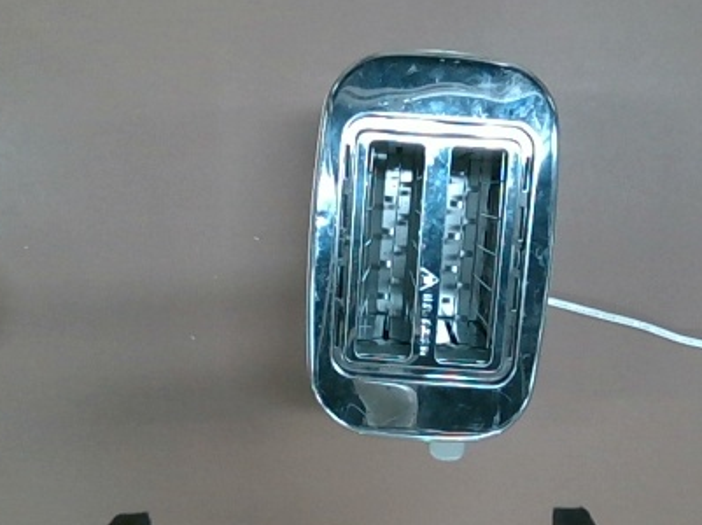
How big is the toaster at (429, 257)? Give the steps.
Physical size ≈ 24.7 cm
Endpoints: (415, 436), (445, 54)
Size in the image = sqrt((445 - 415)^2 + (436 - 54)^2) = 383 px
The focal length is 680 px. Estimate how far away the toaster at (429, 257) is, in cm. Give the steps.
Depth = focal length * physical size / size in the image = 680 * 24.7 / 383 = 43.9 cm
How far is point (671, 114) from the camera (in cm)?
60.0
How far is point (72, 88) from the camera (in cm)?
59.5
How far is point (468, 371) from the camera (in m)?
0.45
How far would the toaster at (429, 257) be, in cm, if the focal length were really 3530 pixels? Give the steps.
Depth = focal length * physical size / size in the image = 3530 * 24.7 / 383 = 227.7 cm
